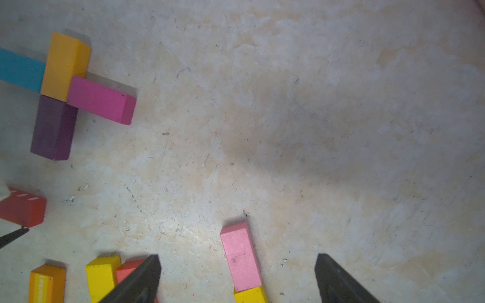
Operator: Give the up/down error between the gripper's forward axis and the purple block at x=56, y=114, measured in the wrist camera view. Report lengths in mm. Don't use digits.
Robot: Up: forty-nine millimetres
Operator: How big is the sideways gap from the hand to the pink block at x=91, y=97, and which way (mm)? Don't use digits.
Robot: Left: one hundred forty-seven millimetres
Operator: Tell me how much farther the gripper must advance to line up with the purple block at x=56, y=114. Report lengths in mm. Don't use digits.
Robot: One hundred seven millimetres
